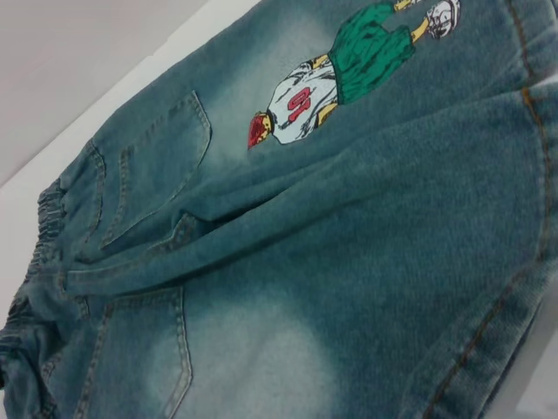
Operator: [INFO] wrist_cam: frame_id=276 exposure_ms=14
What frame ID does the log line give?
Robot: Frame ID 276.
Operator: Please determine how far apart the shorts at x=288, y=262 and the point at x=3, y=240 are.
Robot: 0.572 m
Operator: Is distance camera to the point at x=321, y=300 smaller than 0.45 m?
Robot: yes
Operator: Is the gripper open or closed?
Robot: The gripper can't be clearly seen in this photo, so there's no telling whether it is open or closed.
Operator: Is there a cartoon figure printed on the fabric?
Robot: Yes, a cartoon figure is printed on it.
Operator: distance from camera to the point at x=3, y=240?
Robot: 0.727 m
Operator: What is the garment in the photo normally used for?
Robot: It is normally worn to cover the lower body and legs.
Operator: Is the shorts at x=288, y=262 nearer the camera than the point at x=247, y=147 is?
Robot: yes
